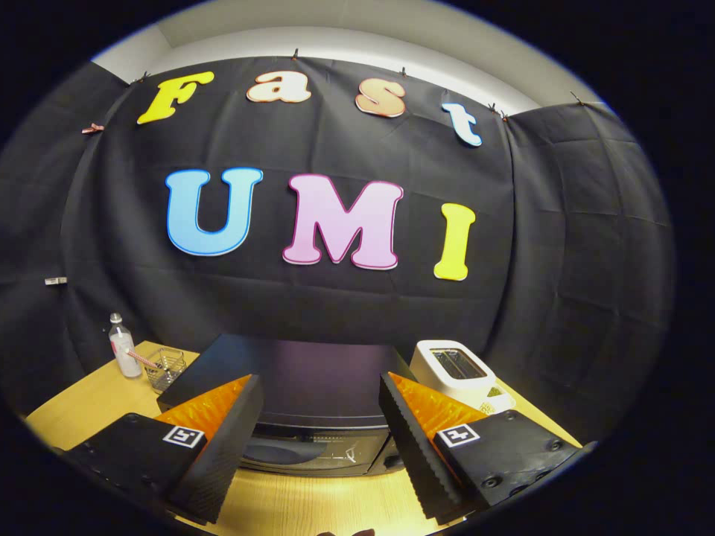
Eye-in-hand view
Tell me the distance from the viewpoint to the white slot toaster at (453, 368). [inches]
It's roughly 16.6 in from the lens.
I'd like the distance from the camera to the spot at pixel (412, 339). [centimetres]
84.9 cm.
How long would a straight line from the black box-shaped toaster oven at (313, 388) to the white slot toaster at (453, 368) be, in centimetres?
About 29.6 cm apart.
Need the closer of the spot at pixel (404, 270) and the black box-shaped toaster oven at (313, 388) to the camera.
The nearer one is the black box-shaped toaster oven at (313, 388).
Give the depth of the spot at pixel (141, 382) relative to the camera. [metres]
Looks like 0.356 m.
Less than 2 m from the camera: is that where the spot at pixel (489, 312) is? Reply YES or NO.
YES
